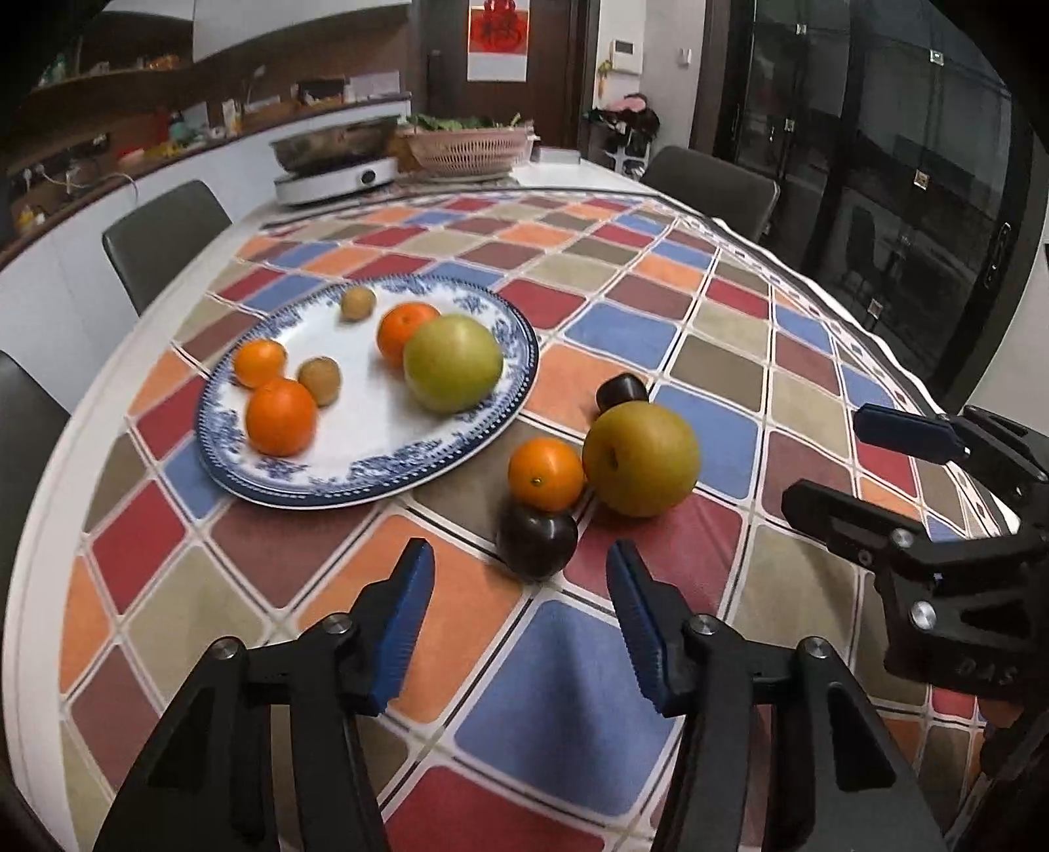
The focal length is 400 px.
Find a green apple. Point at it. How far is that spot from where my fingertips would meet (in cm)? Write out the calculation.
Where the fingertips would meet: at (519, 551), depth: about 13.1 cm
Green apple: at (453, 359), depth: about 17.8 cm
Ahead = object depth - fingertip depth = 17.8 - 13.1 = 4.7 cm
Right of the fingertips: about -3.0 cm
Down from the fingertips: about -7.4 cm
Total distance = sqrt(ahead^2 + right^2 + down^2) = sqrt(4.7^2 + (-3.0)^2 + (-7.4)^2) = 9.3 cm
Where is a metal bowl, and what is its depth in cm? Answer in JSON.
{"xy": [326, 149], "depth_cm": 49.0}
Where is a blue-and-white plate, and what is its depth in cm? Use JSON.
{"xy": [377, 445], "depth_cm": 18.8}
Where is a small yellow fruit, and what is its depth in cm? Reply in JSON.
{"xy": [322, 377], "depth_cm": 19.8}
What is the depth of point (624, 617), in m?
0.097
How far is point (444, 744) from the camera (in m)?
0.106
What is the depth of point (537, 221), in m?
0.443
